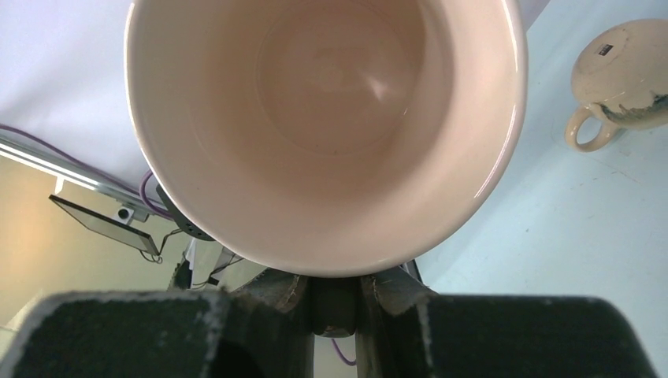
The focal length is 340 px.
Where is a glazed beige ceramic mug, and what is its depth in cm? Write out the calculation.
Position in the image: (620, 70)
Endpoints: (616, 26), (616, 131)
Span in pixels = 131 - 26 = 105 px
Physical span ≈ 10.7 cm
Depth = focal length × physical span / span in pixels = 340 × 10.7 / 105 = 34.6 cm
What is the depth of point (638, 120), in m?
0.337
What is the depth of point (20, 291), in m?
1.094
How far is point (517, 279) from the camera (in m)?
0.419
